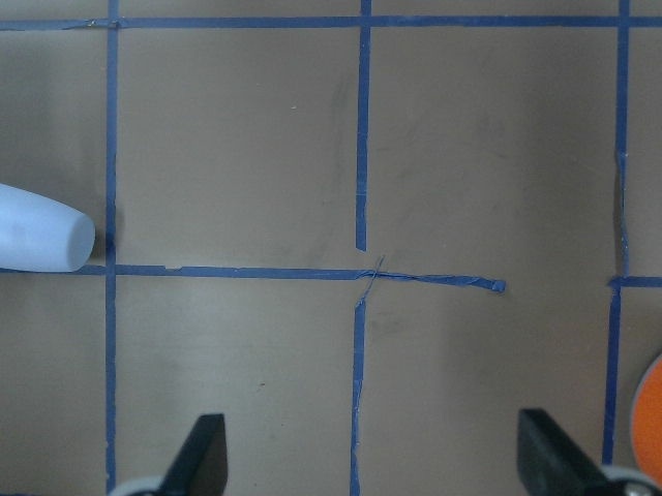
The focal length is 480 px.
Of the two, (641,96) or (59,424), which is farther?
(59,424)

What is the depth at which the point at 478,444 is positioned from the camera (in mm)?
456

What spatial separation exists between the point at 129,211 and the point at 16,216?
95mm

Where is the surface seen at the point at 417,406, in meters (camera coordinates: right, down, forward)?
(0.081, 0.150, 0.458)

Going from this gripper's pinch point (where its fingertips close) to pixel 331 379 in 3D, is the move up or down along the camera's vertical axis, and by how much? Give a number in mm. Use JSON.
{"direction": "down", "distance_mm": 67}

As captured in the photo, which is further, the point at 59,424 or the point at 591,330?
the point at 59,424

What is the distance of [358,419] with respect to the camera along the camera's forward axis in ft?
1.51

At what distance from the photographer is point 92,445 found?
47.8 cm

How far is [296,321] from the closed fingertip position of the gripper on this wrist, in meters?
0.30

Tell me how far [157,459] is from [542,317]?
39.7 centimetres

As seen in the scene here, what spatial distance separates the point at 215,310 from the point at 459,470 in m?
0.28

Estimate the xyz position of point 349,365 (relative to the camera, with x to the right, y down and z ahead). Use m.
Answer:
(0.016, 0.111, 0.460)

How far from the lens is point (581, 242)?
0.44 metres

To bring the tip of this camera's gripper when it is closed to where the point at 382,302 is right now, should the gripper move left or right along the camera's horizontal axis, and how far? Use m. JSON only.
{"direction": "right", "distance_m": 0.035}

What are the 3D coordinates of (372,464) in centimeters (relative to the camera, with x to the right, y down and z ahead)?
(3.9, 20.7, 46.3)

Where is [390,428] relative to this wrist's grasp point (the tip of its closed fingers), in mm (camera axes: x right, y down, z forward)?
(43, 114, 300)

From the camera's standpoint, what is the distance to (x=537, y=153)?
0.44 m

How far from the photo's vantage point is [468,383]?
1.491 ft

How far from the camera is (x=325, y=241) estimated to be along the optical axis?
1.498 feet

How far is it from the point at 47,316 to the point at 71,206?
11.3 centimetres

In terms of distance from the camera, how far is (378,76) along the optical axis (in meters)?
0.45

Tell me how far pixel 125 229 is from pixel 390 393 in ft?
0.99

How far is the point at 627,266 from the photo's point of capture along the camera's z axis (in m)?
0.44

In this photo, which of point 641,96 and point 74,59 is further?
point 74,59

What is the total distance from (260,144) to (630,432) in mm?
442
